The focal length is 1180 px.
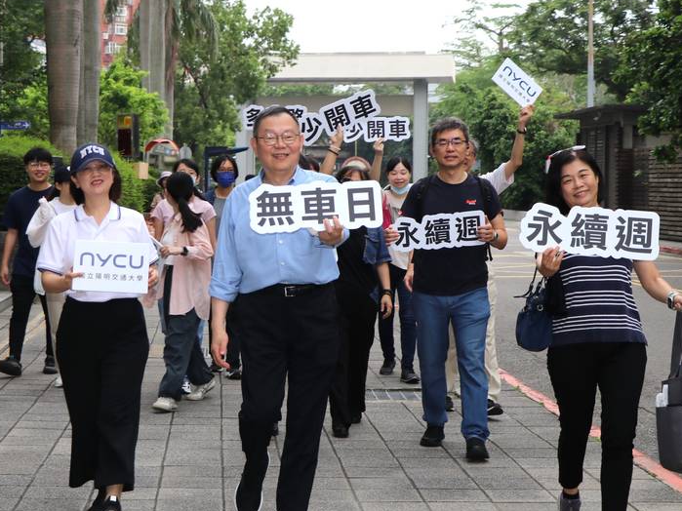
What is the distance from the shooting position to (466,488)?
21.8 feet

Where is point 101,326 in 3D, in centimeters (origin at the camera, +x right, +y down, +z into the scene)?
(-118, 35, 574)

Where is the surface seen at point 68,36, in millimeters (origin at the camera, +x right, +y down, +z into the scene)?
(-4160, -3352, 17697)

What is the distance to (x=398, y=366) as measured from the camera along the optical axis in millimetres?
11641

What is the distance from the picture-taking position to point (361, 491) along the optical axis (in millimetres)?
6541

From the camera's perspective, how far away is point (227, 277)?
557 centimetres

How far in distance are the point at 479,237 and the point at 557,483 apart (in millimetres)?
1523

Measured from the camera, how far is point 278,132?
5510 mm

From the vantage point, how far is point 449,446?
7749 millimetres

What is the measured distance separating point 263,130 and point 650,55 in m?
25.0

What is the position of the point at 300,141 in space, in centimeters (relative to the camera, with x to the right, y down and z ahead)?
(-19, -54, 555)

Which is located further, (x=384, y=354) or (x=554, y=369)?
(x=384, y=354)

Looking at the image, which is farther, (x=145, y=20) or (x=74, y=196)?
(x=145, y=20)

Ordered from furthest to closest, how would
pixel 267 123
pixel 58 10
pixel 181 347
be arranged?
pixel 58 10, pixel 181 347, pixel 267 123

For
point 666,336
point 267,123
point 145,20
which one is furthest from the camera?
point 145,20

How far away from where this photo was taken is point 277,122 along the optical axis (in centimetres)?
551

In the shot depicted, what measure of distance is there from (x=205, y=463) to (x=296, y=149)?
7.98ft

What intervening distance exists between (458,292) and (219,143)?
52.2 meters

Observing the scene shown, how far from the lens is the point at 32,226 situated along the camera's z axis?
8766 millimetres

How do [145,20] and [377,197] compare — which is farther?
[145,20]

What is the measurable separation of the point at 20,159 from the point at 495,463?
471 inches

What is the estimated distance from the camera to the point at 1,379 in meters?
10.1

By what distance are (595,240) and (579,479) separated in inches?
45.8
